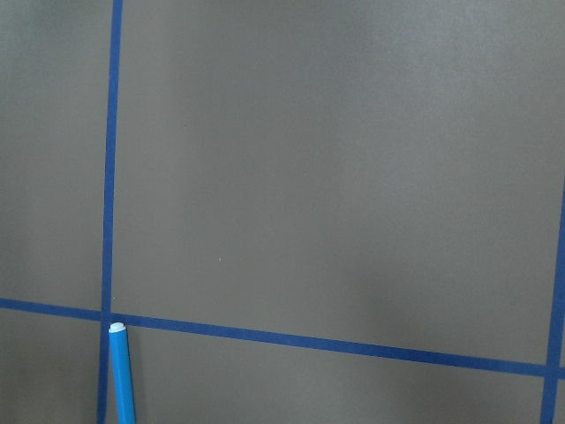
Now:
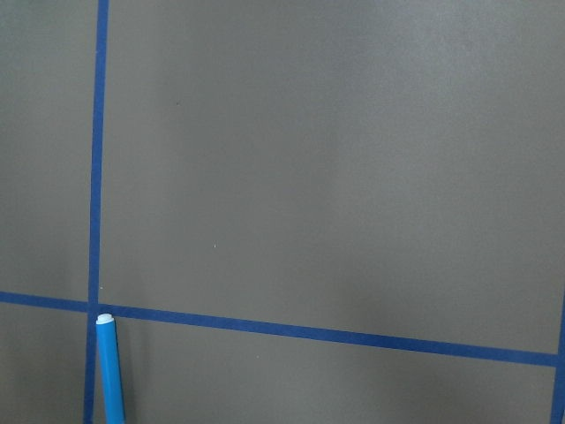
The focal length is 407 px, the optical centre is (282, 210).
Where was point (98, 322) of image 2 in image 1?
[111, 331]
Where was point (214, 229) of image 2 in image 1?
[219, 243]
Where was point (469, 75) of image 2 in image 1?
[460, 100]
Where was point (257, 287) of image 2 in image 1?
[260, 299]
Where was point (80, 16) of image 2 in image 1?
[95, 43]
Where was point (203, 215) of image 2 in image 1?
[209, 231]
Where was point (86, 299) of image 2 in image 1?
[99, 308]
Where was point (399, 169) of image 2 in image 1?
[394, 188]
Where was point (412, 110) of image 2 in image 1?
[406, 133]
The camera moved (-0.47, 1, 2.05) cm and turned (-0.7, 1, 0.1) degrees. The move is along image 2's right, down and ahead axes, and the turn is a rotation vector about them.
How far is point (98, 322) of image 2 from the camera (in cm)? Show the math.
In image 1: (111, 331)
Lens distortion: small
Corrected for the turn = (111, 331) rotated by (0.7, -1, -0.1) degrees = (103, 327)
Shift in x = 103 - 98 = 5 px, too small to triangulate
Estimated depth ~ 35.8 cm
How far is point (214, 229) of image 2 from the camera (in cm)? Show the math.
In image 1: (219, 243)
Lens distortion: small
Corrected for the turn = (219, 243) rotated by (0.7, -1, -0.1) degrees = (212, 238)
Shift in y = 238 - 229 = 9 px, too small to triangulate
Estimated depth ~ 35.1 cm
